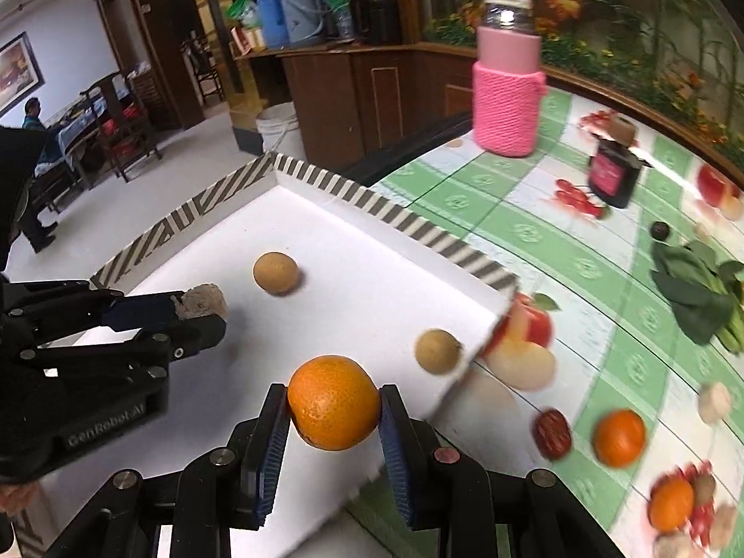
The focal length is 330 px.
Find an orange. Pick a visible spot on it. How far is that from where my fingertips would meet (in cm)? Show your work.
Where the fingertips would meet: pixel (334, 399), depth ≈ 12.9 cm
Orange: pixel (332, 398), depth ≈ 10.2 cm
Ahead = object depth - fingertip depth = 10.2 - 12.9 = -2.7 cm
Right of the fingertips ≈ -0.1 cm
Down from the fingertips ≈ -0.8 cm
Total distance = sqrt(ahead^2 + right^2 + down^2) = sqrt((-2.7)^2 + (-0.1)^2 + (-0.8)^2) = 2.8 cm
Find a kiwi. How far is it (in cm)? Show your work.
Position in the image: (437, 349)
Edges: (421, 367), (452, 336)
Apparent size = sqrt((452 - 421)^2 + (367 - 336)^2) = 44 px
Physical size ≈ 2.3 cm
Distance from the camera = focal length * physical size / apparent size = 330 * 2.3 / 44 = 17.2 cm
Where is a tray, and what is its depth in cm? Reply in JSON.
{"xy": [386, 276], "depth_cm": 21.2}
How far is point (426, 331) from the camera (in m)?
0.169
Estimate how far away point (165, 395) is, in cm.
10.9
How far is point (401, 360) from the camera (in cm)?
17.8
